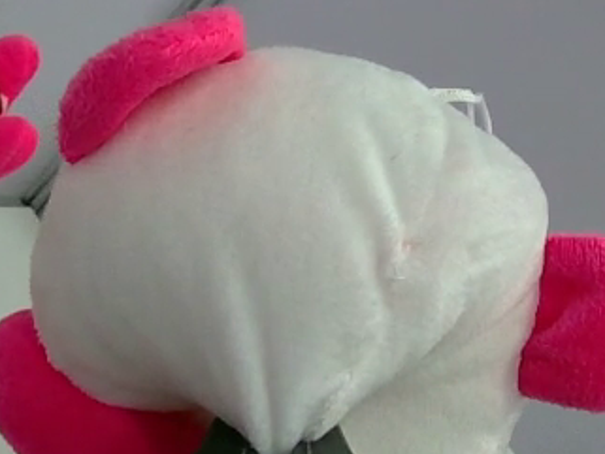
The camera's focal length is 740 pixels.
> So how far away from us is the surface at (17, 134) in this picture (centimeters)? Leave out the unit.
41.4
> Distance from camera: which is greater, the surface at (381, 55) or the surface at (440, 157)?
surface at (381, 55)
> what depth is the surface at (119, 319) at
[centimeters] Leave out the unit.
11.8
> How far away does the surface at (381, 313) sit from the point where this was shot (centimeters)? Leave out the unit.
11.3
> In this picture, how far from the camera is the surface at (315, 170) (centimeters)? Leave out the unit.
11.6
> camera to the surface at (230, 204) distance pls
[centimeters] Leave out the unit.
11.3
